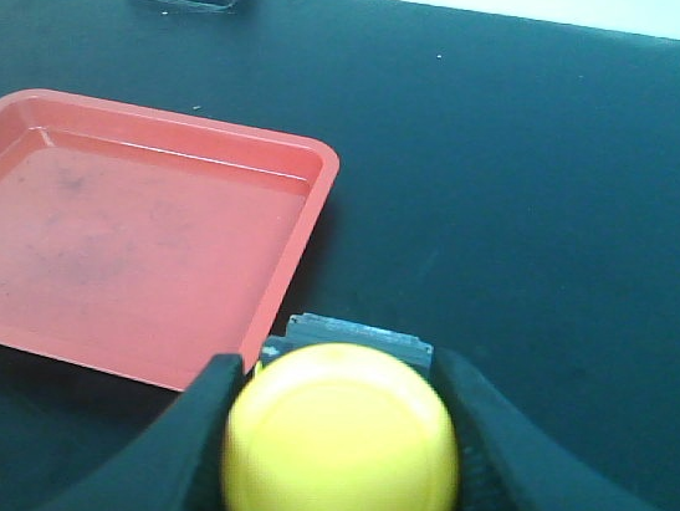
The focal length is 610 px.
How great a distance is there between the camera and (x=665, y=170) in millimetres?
573

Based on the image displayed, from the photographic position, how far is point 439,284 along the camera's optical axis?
0.47 m

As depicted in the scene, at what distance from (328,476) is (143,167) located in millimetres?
504

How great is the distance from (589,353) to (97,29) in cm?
65.0

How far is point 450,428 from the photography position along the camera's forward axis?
0.09 m

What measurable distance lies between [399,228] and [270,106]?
0.706 ft

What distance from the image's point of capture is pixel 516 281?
47.4 cm

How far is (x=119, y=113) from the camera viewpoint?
560 mm

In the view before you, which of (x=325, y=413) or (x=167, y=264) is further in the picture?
(x=167, y=264)

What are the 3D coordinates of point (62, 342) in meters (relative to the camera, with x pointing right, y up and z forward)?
(-0.175, -0.055, 0.391)

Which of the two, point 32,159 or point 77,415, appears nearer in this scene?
point 77,415

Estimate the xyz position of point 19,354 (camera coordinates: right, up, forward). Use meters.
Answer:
(-0.216, -0.067, 0.417)

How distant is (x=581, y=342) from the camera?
1.430ft

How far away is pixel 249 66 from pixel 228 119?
0.346ft

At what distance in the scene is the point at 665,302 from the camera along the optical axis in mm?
463

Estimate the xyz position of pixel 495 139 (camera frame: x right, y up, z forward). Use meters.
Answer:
(0.151, 0.113, 0.600)

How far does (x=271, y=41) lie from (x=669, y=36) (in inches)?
18.87

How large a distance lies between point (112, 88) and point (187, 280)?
0.970 feet

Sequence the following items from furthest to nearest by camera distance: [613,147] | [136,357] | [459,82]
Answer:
[459,82], [613,147], [136,357]

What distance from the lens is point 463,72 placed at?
68.6cm

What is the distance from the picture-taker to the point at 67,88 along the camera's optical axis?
64.4cm

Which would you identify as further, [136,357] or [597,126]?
[597,126]

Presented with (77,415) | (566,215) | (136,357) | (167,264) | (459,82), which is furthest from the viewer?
(459,82)
